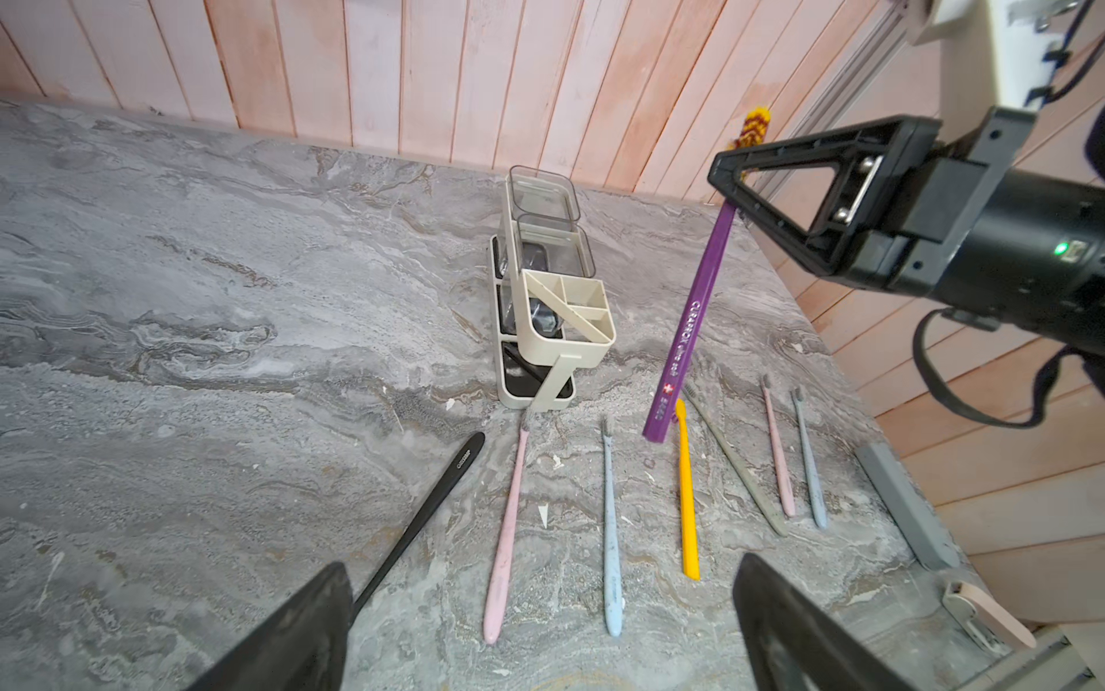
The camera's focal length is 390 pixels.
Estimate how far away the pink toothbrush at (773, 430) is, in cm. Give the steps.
True size ≈ 17.4 cm
Edges: (763, 376), (790, 516)
Size in pixels = √((790 − 763)² + (516 − 376)²) = 143 px
Distance from the camera = focal length × true size ÷ size in pixels = 390 × 17.4 ÷ 143 = 47.5 cm
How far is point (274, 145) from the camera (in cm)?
49.0
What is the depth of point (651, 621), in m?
0.330
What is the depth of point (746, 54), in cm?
58.9
